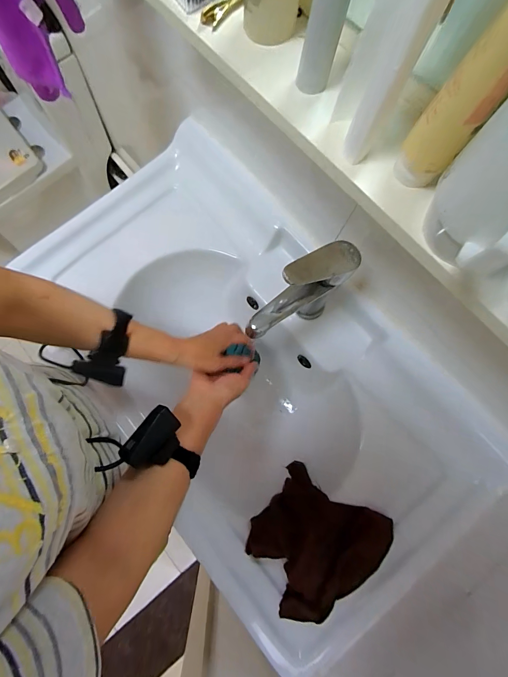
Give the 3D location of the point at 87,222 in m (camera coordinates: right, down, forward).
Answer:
(-0.338, -0.232, 0.616)

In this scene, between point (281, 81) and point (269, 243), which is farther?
point (269, 243)

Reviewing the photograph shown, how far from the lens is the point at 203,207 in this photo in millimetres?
620

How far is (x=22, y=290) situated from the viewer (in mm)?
316

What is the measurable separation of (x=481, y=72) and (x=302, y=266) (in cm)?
20.7

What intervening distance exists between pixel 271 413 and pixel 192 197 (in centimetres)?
45.9

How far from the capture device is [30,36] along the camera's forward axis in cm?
41.3

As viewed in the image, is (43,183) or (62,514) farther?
(43,183)

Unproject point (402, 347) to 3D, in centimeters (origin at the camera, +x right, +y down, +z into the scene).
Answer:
(22.8, 1.4, 54.2)

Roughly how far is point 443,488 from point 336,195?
0.488 meters

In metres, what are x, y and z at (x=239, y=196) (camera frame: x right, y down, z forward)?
(-0.033, -0.259, 0.598)

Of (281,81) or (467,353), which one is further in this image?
(467,353)

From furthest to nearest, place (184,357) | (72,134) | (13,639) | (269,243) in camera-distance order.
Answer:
(72,134), (269,243), (184,357), (13,639)

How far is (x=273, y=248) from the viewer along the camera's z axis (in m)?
0.592

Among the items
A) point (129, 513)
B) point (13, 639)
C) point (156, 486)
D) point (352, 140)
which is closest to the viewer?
point (13, 639)

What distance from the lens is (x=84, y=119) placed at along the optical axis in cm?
113.9

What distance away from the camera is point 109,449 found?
417mm

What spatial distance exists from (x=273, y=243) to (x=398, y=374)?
12.13 inches

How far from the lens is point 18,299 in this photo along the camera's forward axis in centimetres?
31.4

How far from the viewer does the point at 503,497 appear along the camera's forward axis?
0.519 m

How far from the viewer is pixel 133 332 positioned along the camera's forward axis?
0.414 m

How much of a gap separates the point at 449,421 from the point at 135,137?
1.413m

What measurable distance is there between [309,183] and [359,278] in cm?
17.3
